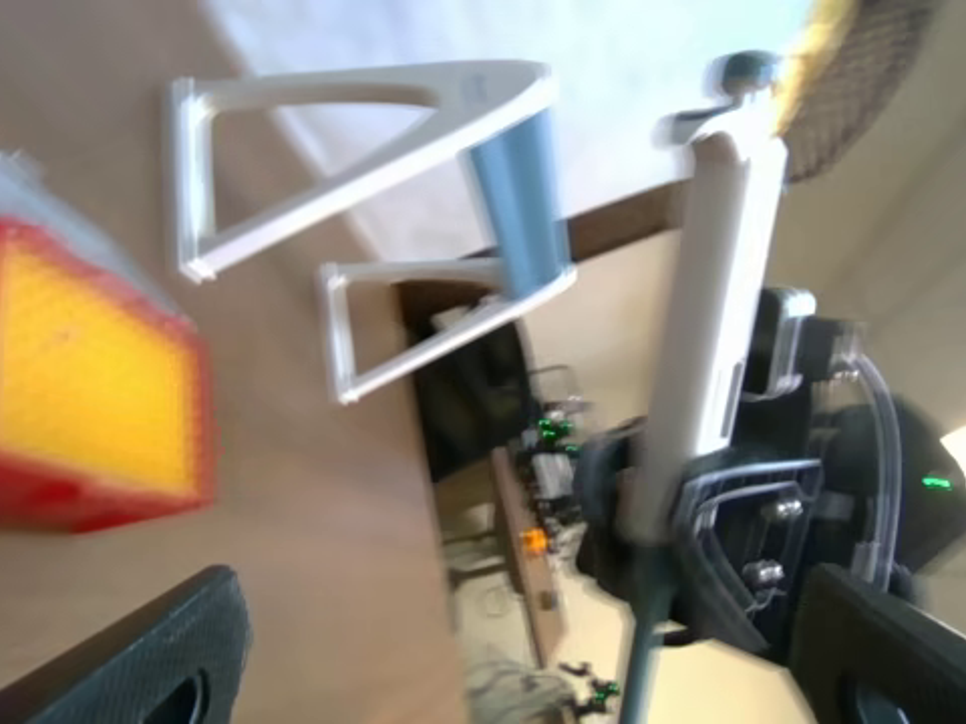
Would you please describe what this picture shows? A tilted view from a gripper shows a brown tabletop with a red and yellow box-like object and a white and blue frame-like object, with a long pale device and black robotic equipment on the right.
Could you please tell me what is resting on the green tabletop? The tabletop is actually brown rather than green, and a red and yellow box-like object and a white and blue frame-like object are on it.
how far do the fingers have to go forward to get to the point at column 39, row 383
In cm, please. A rough figure will do. Digits only. 11
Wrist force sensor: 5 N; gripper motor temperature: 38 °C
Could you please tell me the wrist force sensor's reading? The wrist force sensor reads 5 N.
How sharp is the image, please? Rather blurry and soft.
